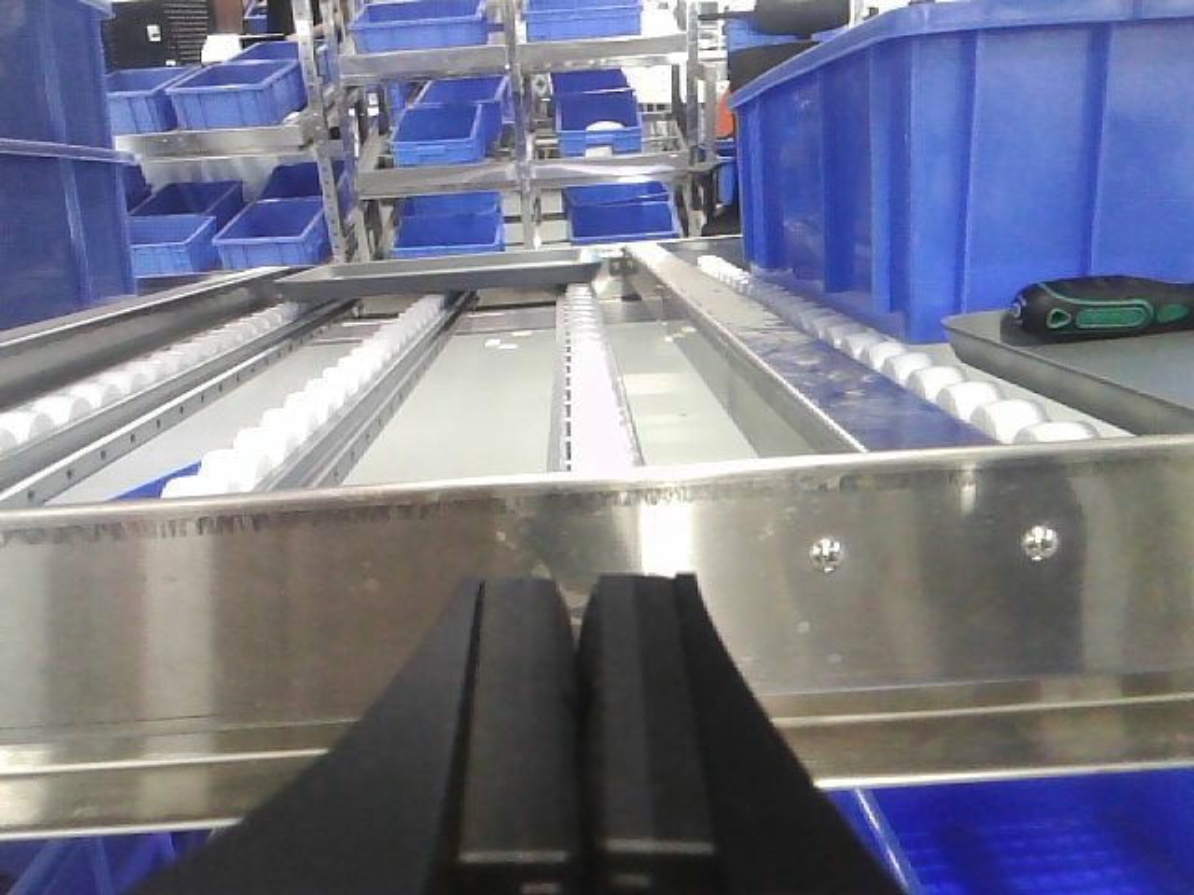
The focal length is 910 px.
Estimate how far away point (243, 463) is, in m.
0.371
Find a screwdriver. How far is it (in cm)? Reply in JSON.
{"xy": [1084, 306], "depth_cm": 44.8}
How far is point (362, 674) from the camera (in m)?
0.252
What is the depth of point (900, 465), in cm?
24.1
